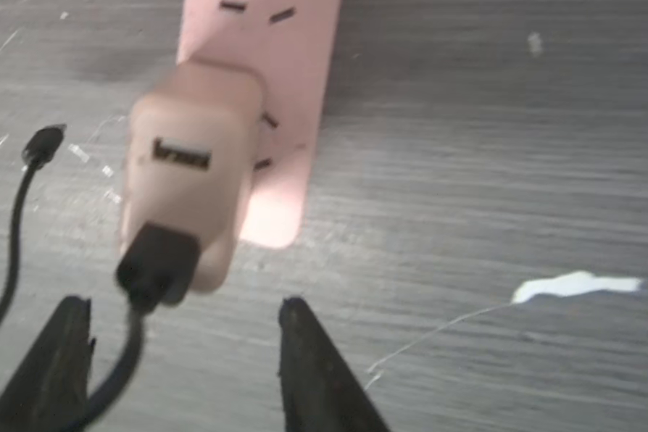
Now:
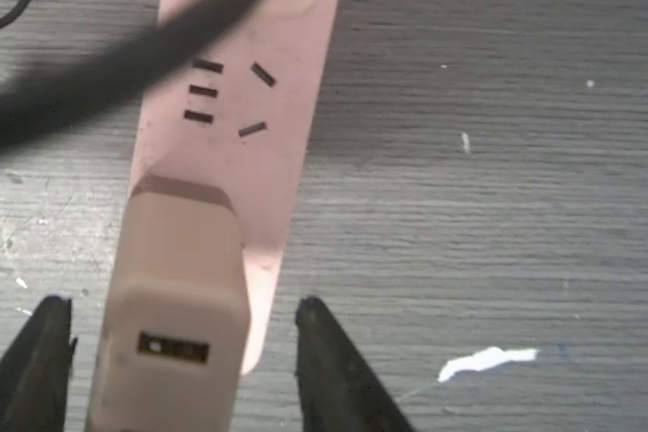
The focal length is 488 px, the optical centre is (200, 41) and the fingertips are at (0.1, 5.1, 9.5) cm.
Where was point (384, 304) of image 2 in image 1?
[446, 214]
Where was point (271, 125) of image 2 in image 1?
[299, 11]
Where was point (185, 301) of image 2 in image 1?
[191, 117]
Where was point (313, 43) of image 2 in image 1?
out of view
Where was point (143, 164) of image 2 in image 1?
[188, 50]
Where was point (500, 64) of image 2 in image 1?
out of view
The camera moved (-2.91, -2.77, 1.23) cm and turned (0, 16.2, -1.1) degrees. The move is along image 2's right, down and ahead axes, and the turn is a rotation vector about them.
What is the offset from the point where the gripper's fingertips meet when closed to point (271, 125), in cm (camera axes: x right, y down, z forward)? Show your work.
Same point in image 1: (299, 11)
Lens distortion: small
Without the rotation = (299, 11) rotated by (0, -16.2, 1.1) degrees = (160, 12)
Shift in y = 12 - 125 = -113 px
Pixels from centre = 12 - 41 = -29 px
Depth = (focal length · move down - pixels from centre · move ahead) / shift = (488 · (-2.77) - (-29) · 1.23) / (-113) = (-1351.76 - (-35.67)) / (-113) = -1316.09 / (-113) = 11.6 cm
Right of the camera = (x - centre x) · depth / focal length = (271 - 200) · 11.6 / 488 = 1.7 cm
Down from the camera = (y - centre y) · depth / focal length = (125 - 41) · 11.6 / 488 = 2.0 cm
Offset = (right, down, depth) - fingertips = (1.7, 2.0, 11.6) - (0.1, 5.1, 9.5) = (1.6, -3.1, 2.1) cm
Would the fingertips close on that exact spot? no
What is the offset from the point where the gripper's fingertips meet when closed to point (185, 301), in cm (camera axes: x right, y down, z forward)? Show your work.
Same point in image 1: (191, 117)
Lens distortion: small
Without the rotation = (191, 117) rotated by (0, -16.2, 1.1) degrees = (47, 119)
Shift in y = 119 - 301 = -182 px
Pixels from centre = 119 - 41 = 78 px
Depth = (focal length · move down - pixels from centre · move ahead) / shift = (488 · (-2.77) - 78 · 1.23) / (-182) = (-1351.76 - 95.94) / (-182) = -1447.7 / (-182) = 8.0 cm
Right of the camera ≈ -0.2 cm
Down from the camera ≈ 4.0 cm
Offset = (right, down, depth) - fingertips = (-0.2, 4.0, 8.0) - (0.1, 5.1, 9.5) = (-0.3, -1.1, -1.5) cm
Would the fingertips close on that exact spot? maybe
